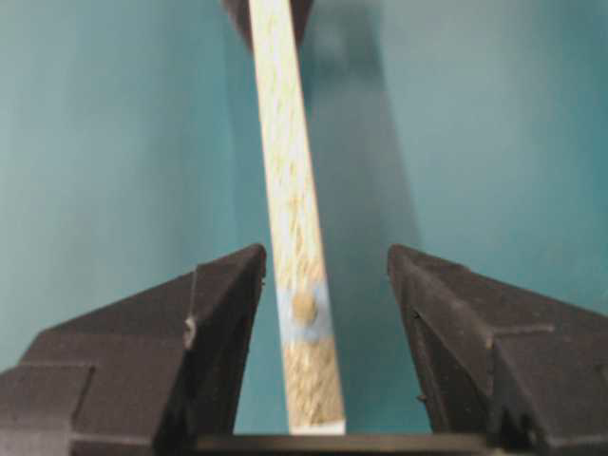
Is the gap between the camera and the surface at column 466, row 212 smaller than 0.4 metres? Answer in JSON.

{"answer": true}

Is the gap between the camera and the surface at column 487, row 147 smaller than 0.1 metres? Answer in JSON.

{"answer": false}

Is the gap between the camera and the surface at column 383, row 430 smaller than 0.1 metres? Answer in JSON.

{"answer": false}

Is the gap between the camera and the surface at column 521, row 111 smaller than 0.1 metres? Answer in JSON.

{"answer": false}

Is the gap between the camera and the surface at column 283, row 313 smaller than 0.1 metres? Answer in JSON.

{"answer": false}

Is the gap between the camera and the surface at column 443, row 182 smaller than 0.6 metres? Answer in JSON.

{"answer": true}

